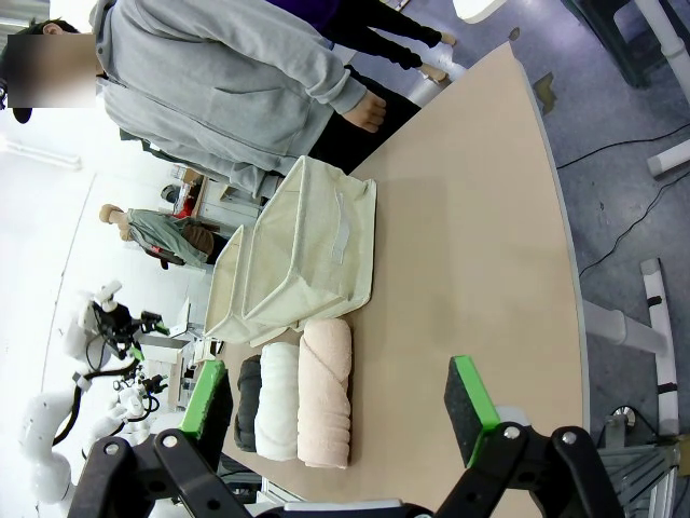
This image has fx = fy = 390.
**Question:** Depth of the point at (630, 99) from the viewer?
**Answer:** Looks like 101.3 cm.

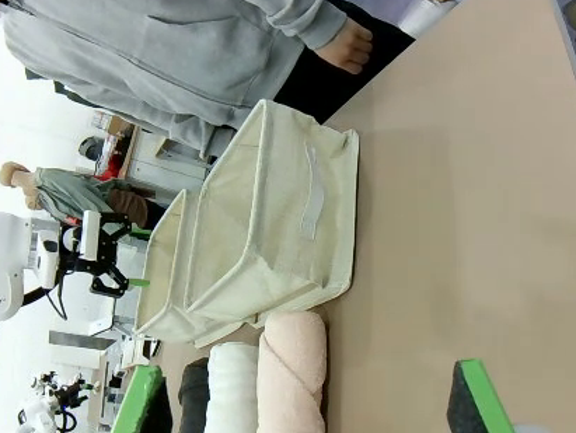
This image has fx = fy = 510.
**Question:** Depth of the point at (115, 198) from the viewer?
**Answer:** Looks like 275.3 cm.

